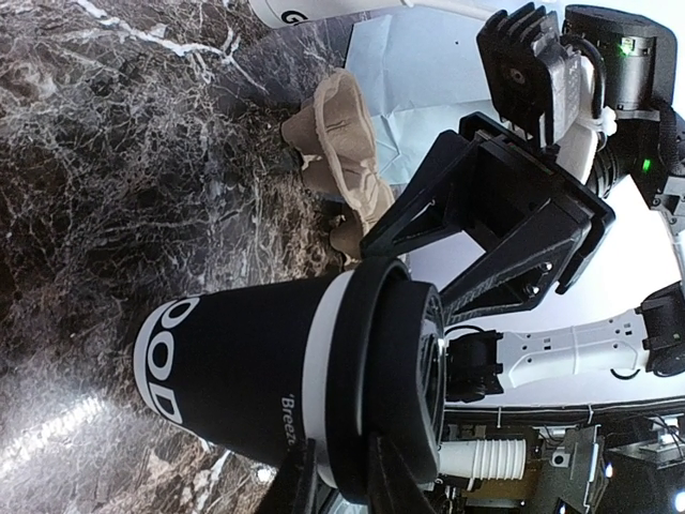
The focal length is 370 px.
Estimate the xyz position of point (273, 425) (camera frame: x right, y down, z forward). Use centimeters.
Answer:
(-1.7, 4.7, 9.6)

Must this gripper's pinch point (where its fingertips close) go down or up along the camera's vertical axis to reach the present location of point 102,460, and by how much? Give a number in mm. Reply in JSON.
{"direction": "down", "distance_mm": 32}

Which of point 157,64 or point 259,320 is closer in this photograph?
point 259,320

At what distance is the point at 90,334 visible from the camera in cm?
12.4

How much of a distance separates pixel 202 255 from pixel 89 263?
68 millimetres

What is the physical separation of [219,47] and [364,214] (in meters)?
0.171

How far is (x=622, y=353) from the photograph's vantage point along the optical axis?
32.2 cm

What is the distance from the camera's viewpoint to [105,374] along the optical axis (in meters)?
0.129

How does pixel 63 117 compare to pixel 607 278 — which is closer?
pixel 63 117

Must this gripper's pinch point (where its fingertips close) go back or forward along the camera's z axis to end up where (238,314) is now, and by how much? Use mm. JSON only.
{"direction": "forward", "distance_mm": 27}

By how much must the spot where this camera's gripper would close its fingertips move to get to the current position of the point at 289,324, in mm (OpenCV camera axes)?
(-15, -35, 12)

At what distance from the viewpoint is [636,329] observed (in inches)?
12.71

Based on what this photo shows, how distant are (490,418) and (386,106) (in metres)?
0.660

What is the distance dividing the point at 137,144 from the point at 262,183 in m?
0.101

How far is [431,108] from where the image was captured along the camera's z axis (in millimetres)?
309

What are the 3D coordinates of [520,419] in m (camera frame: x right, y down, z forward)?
(0.393, 0.337, 0.652)

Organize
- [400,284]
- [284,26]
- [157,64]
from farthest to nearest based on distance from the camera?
[284,26] > [157,64] > [400,284]

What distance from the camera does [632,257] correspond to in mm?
518

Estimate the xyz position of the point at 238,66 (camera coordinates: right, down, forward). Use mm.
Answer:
(-63, -127, 216)

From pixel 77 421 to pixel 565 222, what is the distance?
21.9 centimetres

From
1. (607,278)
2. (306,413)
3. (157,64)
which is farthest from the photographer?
(607,278)

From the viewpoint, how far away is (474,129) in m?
0.184

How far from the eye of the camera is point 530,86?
0.364 ft

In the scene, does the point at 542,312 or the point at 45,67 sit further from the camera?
the point at 542,312

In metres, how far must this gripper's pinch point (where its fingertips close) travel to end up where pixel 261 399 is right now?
0.027

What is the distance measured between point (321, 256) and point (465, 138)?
16.5cm

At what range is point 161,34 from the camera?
0.155 m
